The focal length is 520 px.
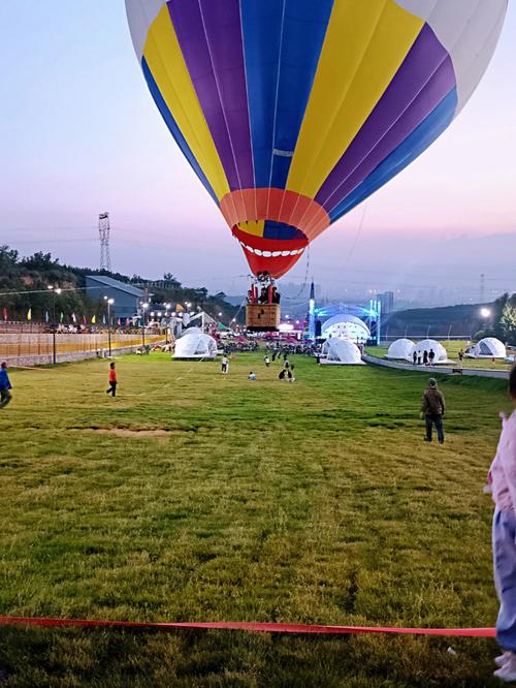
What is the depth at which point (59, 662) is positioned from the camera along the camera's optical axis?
121 inches

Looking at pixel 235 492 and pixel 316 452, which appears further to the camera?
pixel 316 452

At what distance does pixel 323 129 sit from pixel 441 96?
8.72 ft

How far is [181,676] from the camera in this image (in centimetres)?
294

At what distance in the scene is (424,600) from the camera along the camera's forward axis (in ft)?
12.8

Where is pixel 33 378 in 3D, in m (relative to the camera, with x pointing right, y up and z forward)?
(-10.49, -1.62, 24.33)

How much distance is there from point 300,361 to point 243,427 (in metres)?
33.5

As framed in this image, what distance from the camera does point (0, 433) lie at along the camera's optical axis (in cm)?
1073

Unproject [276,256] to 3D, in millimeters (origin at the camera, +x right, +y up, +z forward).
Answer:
(525, 2537, 15148)

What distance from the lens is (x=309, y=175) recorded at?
12438 millimetres

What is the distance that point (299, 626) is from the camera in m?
3.32

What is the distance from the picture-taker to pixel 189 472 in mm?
7926

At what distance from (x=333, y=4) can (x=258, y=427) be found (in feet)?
28.7

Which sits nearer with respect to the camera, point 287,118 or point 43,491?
point 43,491

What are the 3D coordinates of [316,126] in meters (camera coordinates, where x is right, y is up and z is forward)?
(1.26, 4.69, 11.25)

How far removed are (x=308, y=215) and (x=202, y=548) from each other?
10529 millimetres

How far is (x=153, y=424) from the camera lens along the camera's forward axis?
41.1 feet

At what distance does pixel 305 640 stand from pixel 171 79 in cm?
1124

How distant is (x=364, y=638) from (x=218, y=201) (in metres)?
12.5

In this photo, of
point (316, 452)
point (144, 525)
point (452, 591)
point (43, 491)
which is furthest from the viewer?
point (316, 452)

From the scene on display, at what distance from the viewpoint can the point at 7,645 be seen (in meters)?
3.22

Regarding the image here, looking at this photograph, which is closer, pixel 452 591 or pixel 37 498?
pixel 452 591

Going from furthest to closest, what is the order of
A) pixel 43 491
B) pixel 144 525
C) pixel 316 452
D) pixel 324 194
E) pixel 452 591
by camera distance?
pixel 324 194 > pixel 316 452 > pixel 43 491 > pixel 144 525 > pixel 452 591
